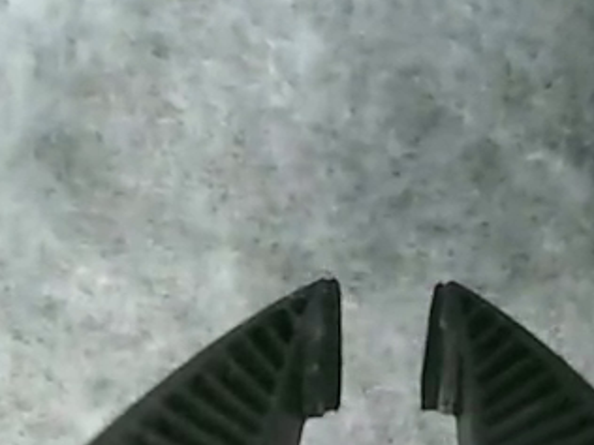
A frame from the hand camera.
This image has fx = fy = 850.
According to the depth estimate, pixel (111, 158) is one hundred thirty-six millimetres from the camera.
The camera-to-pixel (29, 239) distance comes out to one hundred forty-two millimetres.
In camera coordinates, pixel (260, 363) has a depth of one hundred eleven millimetres.
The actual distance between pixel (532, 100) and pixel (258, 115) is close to forty-two millimetres.
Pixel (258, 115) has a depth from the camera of one hundred thirty-one millimetres.
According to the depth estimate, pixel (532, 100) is one hundred twenty-five millimetres from the camera.
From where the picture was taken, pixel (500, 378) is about one hundred seven millimetres away.
